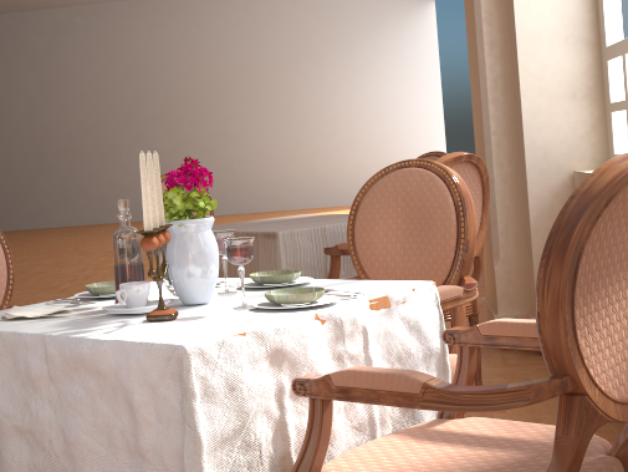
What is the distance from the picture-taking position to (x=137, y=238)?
227cm

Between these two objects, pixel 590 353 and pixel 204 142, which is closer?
pixel 590 353

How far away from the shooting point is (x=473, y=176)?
13.7ft

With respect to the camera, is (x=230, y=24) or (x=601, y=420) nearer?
(x=601, y=420)

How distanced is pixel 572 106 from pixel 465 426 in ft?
9.97

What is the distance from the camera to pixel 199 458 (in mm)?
1775

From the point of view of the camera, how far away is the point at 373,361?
2173 millimetres

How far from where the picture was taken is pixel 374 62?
763 inches

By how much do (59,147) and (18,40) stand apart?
83.3 inches

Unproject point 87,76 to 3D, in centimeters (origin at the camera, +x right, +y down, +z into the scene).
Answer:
(-412, -290, 1971)

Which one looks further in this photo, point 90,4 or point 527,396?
point 90,4

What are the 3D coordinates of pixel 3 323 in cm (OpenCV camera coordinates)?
(-63, 18, 219)

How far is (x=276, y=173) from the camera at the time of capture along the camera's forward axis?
19645mm

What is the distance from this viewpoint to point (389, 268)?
9.94ft

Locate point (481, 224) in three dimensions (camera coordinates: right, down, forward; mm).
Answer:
(627, -44, 4230)

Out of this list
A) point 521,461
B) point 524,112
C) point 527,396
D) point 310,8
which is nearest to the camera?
point 527,396

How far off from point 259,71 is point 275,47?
1.66 ft

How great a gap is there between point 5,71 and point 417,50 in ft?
24.5

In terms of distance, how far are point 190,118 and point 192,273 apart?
17688 millimetres

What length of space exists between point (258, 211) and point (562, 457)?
59.4 ft

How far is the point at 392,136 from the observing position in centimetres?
1947

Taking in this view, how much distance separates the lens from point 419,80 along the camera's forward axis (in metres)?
19.4

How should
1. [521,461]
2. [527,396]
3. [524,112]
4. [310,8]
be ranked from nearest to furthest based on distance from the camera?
1. [527,396]
2. [521,461]
3. [524,112]
4. [310,8]
